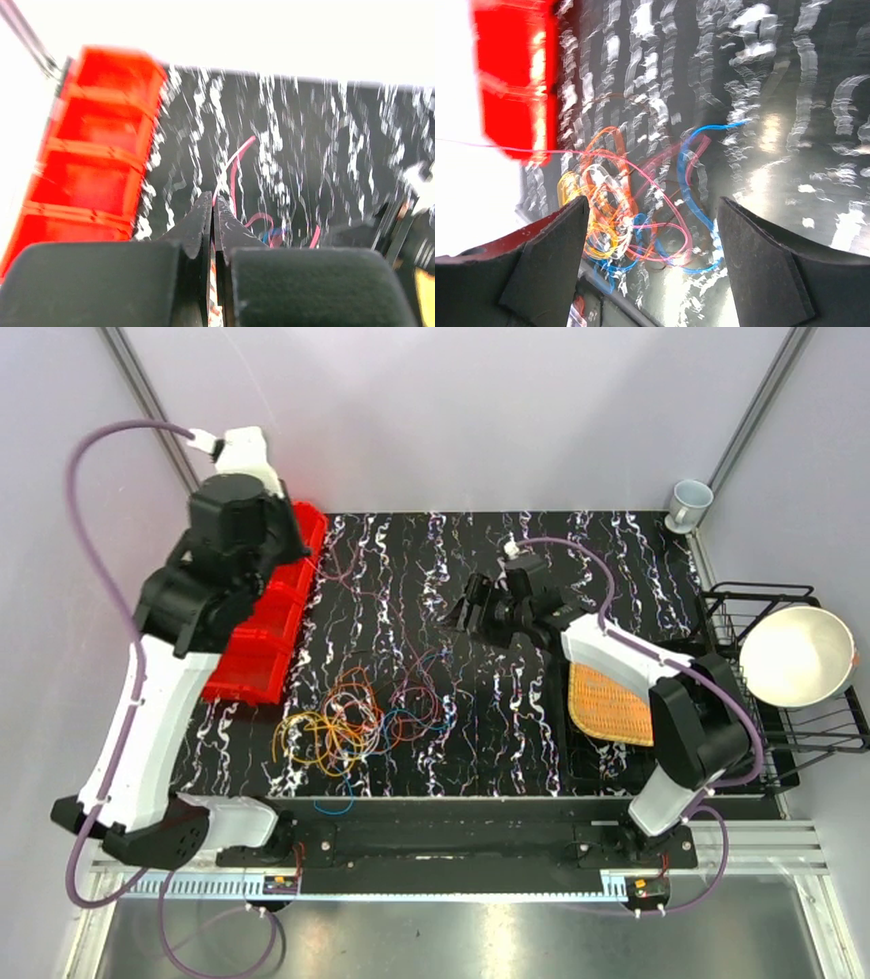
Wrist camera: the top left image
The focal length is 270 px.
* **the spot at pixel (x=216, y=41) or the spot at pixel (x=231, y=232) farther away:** the spot at pixel (x=216, y=41)
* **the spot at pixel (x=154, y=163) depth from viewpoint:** 0.583m
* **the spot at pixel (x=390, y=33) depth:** 0.576m
